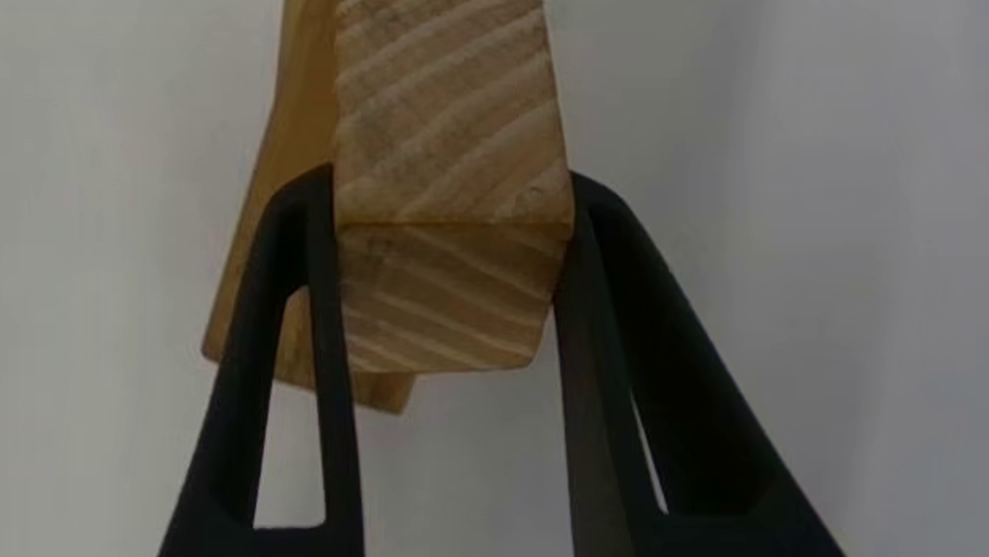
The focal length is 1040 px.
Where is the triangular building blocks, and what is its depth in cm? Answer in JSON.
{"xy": [448, 180], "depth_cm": 11.0}
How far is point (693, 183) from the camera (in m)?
0.173
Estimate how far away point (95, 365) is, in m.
0.181
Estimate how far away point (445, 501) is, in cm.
18.5
